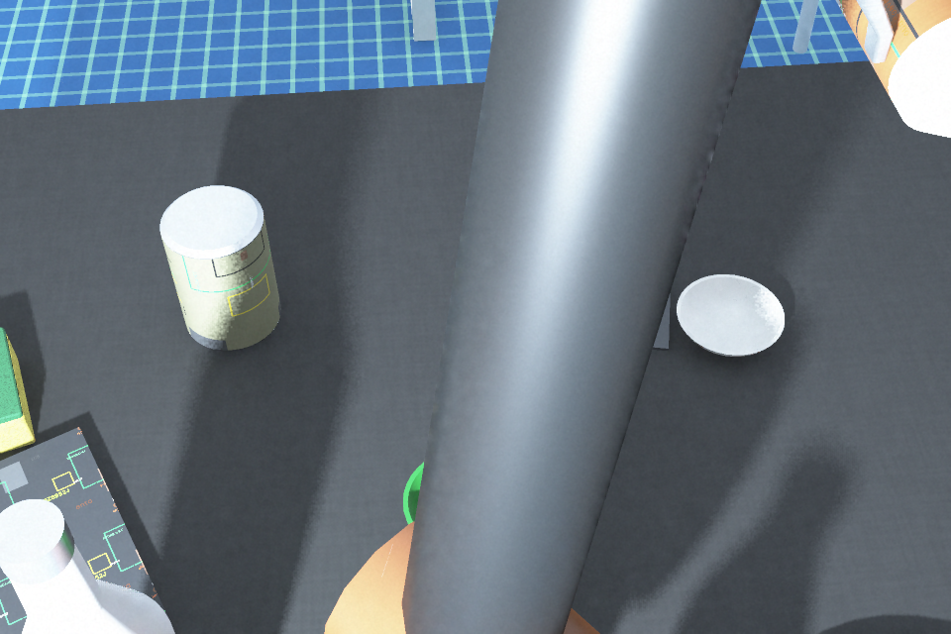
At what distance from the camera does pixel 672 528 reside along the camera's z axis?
0.847m

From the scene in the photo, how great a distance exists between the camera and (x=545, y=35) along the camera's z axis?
34.9cm

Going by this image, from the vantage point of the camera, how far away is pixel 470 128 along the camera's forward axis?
3.670ft

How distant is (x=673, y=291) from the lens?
988 millimetres

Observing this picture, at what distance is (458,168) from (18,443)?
0.428 metres

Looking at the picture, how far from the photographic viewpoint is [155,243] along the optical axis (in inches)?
40.41

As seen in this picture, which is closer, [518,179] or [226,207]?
[518,179]

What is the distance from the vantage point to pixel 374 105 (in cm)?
114.0

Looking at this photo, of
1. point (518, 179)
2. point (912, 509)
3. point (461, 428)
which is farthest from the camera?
point (912, 509)

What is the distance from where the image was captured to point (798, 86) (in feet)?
3.788

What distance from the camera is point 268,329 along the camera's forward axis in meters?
0.951

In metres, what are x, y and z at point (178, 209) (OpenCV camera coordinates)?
(-0.214, -0.077, 0.895)

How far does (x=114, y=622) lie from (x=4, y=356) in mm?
404

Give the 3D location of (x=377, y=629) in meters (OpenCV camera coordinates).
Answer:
(-0.045, 0.144, 0.572)

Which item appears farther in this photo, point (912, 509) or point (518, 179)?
point (912, 509)

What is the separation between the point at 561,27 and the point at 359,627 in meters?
0.334
